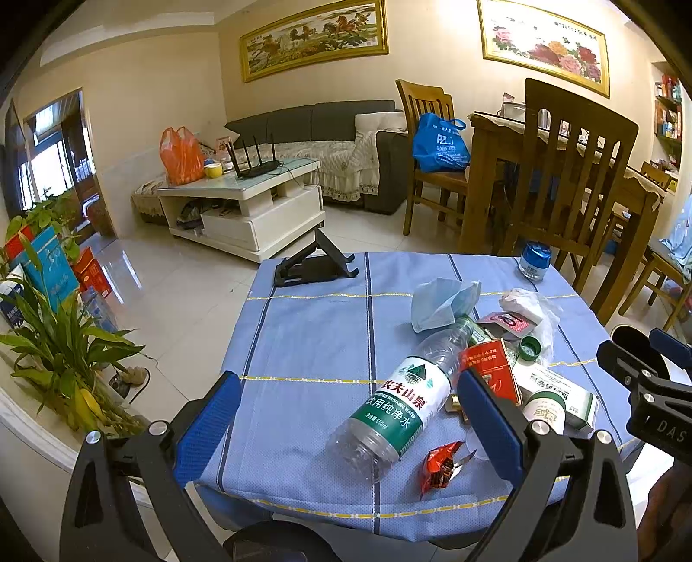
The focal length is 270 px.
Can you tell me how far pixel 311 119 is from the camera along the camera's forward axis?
2.102 metres

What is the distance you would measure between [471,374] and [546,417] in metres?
0.171

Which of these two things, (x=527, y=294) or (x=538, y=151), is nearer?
(x=527, y=294)

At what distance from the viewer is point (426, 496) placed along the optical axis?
0.192 meters

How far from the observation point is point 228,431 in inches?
9.91

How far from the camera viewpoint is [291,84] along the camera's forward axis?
6.901 feet

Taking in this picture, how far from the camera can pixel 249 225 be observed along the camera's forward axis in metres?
1.185

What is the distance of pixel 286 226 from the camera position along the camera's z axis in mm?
1389

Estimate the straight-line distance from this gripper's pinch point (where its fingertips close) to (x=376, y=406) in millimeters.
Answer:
108

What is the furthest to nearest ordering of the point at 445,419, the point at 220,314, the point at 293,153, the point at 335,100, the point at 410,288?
the point at 335,100 → the point at 293,153 → the point at 220,314 → the point at 410,288 → the point at 445,419

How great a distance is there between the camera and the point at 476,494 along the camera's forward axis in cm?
18.3

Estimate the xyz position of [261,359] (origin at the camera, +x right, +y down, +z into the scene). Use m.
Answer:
(-0.114, 0.080, 0.331)

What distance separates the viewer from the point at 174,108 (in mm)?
2009

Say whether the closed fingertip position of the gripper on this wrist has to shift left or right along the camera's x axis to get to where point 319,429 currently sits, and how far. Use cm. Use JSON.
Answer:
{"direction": "left", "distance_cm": 2.9}

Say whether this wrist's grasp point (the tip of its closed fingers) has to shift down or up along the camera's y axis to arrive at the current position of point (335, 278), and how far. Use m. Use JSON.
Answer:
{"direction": "up", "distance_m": 0.069}

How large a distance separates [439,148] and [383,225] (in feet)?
2.028

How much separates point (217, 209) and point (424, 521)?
1.623m

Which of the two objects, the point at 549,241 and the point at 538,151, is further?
the point at 549,241

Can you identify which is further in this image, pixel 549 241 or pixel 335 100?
pixel 335 100

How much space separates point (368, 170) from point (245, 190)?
0.858 m

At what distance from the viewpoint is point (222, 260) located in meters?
1.425

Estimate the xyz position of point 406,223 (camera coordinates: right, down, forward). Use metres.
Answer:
(0.342, -0.436, 1.475)

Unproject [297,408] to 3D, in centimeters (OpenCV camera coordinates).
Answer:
(-5.6, 12.4, 27.7)

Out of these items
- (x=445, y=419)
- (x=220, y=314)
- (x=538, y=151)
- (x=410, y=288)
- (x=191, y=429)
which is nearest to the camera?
(x=191, y=429)

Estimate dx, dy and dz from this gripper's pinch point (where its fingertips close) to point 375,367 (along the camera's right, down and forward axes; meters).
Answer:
(0.034, 0.049, 0.185)

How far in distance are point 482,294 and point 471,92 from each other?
85.39 inches

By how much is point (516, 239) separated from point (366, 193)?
110.6 centimetres
